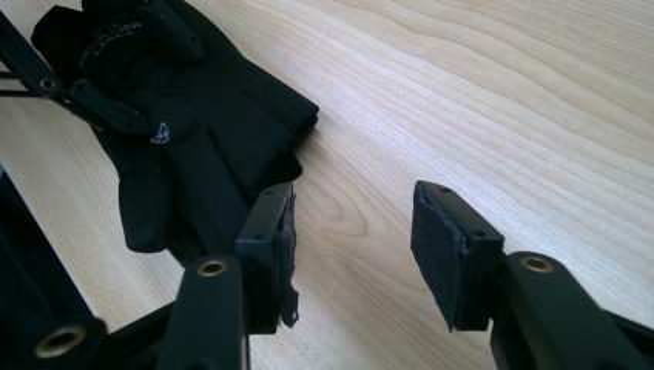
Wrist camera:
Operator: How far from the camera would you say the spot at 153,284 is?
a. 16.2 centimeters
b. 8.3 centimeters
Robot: a
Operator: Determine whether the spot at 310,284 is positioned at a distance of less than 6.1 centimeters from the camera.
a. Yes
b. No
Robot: b
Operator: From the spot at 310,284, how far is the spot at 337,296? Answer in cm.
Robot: 1.3 centimeters
